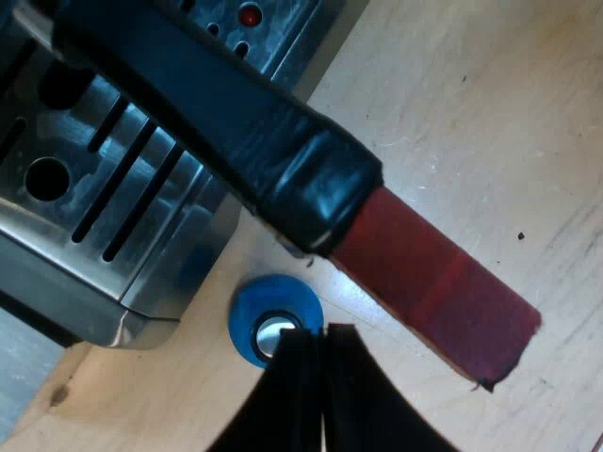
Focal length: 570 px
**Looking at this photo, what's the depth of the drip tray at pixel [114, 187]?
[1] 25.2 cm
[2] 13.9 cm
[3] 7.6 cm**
1

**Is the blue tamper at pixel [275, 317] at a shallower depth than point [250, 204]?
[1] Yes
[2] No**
2

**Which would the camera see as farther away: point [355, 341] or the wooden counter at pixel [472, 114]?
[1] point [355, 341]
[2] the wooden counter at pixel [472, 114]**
2

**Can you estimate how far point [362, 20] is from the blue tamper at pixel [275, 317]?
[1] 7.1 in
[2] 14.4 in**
1

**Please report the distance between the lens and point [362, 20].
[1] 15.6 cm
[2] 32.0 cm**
2

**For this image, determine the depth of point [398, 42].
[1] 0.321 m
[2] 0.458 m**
1

